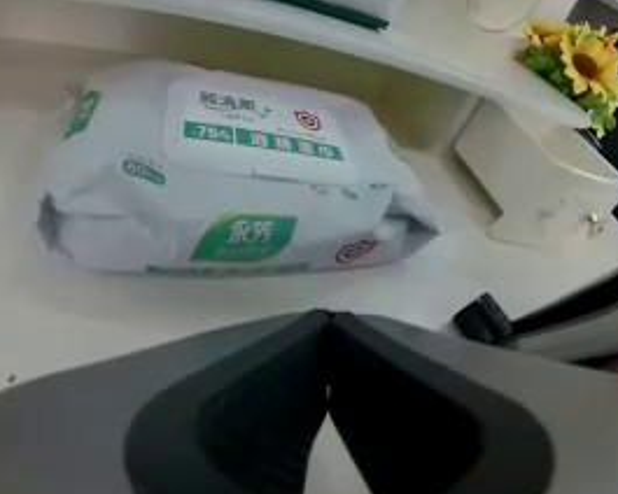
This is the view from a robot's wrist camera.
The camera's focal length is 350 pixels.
**Question:** What's the depth of the surface at x=143, y=47 in this frame, in cm?
**Answer:** Seen from the camera, the surface at x=143, y=47 lies at a depth of 23.5 centimetres.

**Question:** Of the surface at x=378, y=157 and the surface at x=574, y=313, which lies nearer to the camera?
**Answer:** Comparing how far the surface at x=378, y=157 and the surface at x=574, y=313 are from the camera, the nearer is the surface at x=574, y=313.

**Question:** Depth order question: does the surface at x=309, y=343 come after the surface at x=439, y=5 going away from the camera?
**Answer:** no

